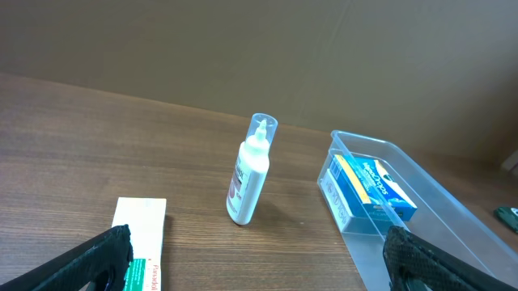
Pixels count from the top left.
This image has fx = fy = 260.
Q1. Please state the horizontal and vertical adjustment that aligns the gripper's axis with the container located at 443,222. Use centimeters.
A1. right 24.5, down 17.3

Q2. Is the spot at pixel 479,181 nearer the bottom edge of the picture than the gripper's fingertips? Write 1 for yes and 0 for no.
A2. 0

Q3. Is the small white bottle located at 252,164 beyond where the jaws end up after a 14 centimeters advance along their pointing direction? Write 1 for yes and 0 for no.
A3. 1

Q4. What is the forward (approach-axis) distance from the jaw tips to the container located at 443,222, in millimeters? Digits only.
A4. 197

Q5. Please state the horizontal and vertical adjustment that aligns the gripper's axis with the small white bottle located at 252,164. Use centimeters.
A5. left 0.7, down 7.2

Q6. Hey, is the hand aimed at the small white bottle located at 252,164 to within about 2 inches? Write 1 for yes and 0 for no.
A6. 0

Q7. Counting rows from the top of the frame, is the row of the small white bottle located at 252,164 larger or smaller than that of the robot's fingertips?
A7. smaller

